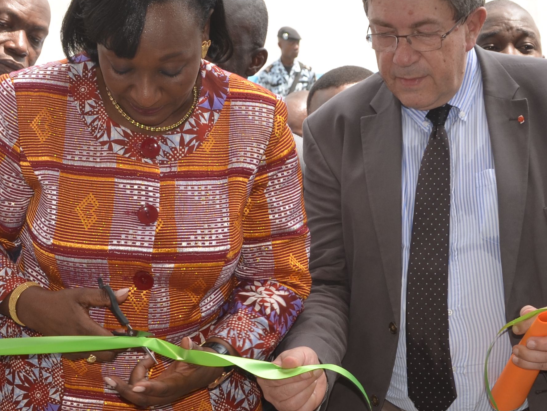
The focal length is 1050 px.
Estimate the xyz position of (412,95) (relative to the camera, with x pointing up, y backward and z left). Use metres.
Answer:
(0.30, -2.90, -0.38)

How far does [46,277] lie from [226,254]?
0.48m

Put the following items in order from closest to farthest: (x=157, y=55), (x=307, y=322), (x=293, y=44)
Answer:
(x=157, y=55), (x=307, y=322), (x=293, y=44)

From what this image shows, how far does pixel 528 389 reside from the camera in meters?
2.70

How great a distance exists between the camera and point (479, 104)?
300 centimetres

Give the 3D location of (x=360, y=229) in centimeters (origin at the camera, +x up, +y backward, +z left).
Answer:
(-7, -300, -25)

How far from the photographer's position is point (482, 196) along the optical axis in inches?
115

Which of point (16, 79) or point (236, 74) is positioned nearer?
point (16, 79)

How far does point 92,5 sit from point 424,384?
136 cm

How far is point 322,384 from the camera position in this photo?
2.73 metres

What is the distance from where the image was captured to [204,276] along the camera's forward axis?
2.69 m

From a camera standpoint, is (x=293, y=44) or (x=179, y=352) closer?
(x=179, y=352)

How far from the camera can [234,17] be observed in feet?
14.0

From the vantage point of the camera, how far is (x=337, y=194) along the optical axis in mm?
3127

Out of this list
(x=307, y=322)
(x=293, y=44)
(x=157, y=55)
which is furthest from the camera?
(x=293, y=44)

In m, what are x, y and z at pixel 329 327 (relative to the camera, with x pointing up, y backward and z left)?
(-0.34, -2.91, -0.16)

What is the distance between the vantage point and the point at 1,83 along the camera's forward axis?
8.95ft

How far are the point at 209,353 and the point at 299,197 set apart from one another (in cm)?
54

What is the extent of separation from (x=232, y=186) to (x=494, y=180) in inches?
29.6

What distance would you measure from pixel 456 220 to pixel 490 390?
0.48 metres

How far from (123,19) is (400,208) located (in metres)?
0.98

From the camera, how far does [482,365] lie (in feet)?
9.55
